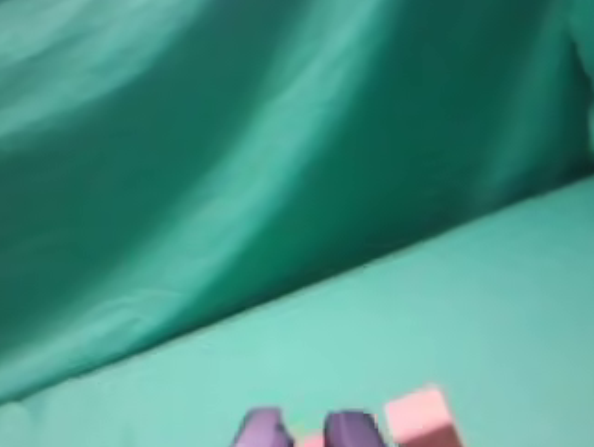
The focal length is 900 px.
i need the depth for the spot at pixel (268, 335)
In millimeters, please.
around 723 mm
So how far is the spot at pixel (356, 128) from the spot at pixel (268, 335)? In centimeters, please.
around 17.9 cm
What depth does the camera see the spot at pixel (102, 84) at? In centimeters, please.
around 68.5 cm
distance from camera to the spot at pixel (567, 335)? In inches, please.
around 21.8 in
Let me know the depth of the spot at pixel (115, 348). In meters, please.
around 0.779 m
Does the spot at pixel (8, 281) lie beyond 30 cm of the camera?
yes
